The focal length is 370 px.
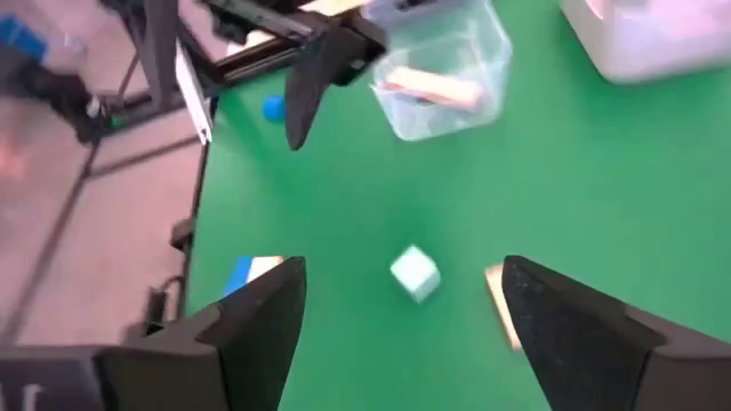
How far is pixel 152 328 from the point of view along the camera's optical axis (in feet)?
1.13

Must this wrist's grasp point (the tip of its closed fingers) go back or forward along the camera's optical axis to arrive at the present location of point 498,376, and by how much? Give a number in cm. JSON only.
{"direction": "forward", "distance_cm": 16.2}

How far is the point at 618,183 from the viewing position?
32.1 cm

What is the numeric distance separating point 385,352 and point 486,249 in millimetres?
124

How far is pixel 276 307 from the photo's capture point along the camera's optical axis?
0.264ft

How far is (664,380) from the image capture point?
0.177 ft

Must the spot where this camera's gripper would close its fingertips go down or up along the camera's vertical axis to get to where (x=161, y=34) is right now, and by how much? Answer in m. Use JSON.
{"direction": "up", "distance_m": 0.102}

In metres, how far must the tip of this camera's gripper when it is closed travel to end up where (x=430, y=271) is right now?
0.20

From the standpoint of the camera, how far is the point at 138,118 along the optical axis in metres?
0.63

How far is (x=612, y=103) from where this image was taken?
0.36 m

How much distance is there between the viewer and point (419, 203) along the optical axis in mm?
372

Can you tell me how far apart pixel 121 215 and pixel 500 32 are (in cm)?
190.1

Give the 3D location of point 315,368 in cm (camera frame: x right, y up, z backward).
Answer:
(-4.4, -13.7, -31.5)

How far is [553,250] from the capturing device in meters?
0.31

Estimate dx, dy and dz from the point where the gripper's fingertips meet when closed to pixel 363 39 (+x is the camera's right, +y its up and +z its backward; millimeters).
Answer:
(-13, 123, -118)

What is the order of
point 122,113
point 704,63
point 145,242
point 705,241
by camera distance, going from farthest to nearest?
point 145,242 → point 122,113 → point 704,63 → point 705,241

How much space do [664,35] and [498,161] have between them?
0.588 ft

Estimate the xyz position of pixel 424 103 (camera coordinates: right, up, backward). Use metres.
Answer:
(0.059, 0.109, -0.383)

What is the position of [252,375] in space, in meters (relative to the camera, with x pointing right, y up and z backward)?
(-0.022, -0.032, -0.069)

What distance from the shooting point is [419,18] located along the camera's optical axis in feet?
1.60

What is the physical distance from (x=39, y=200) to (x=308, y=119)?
2563 mm

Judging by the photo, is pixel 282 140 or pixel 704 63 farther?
pixel 282 140

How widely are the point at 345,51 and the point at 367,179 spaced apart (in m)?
0.20

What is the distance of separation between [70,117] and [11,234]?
6.398 feet

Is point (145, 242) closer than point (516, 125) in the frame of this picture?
No

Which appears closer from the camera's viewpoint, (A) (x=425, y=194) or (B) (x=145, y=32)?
(B) (x=145, y=32)

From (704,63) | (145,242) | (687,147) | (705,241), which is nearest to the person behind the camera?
(705,241)
